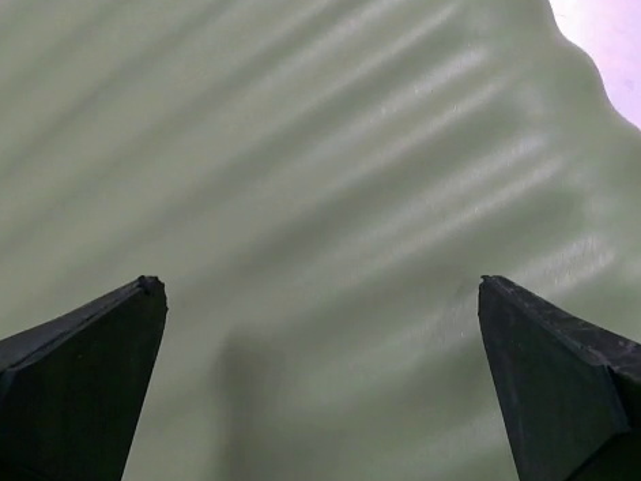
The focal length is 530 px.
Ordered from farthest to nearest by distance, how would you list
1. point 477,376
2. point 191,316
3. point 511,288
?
point 191,316, point 477,376, point 511,288

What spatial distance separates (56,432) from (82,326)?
0.79 inches

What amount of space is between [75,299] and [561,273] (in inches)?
6.62

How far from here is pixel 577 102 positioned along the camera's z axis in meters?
0.16

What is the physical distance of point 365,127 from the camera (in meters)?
0.17

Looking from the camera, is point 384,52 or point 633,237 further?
point 384,52

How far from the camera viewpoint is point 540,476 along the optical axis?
0.10 metres

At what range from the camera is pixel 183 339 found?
7.33 inches

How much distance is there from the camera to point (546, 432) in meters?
0.10

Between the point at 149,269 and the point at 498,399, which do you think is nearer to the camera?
the point at 498,399

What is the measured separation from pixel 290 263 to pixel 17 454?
102mm

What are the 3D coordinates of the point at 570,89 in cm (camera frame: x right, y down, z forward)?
(7.6, -4.6, 15.7)

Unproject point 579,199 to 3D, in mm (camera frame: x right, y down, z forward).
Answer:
(75, -12, 150)

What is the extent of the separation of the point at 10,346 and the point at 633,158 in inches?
6.34

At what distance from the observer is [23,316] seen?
20.9 centimetres

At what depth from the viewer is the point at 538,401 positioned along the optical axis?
106 mm

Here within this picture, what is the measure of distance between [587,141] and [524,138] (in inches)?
0.70

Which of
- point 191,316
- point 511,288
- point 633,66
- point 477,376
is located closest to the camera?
point 511,288

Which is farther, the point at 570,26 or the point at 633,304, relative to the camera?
the point at 570,26

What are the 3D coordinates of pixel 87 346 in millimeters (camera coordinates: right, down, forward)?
(-46, 21, 108)

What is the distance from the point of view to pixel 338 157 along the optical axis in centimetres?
17.5

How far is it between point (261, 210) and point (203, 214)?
0.073ft

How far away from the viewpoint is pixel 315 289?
17.2cm
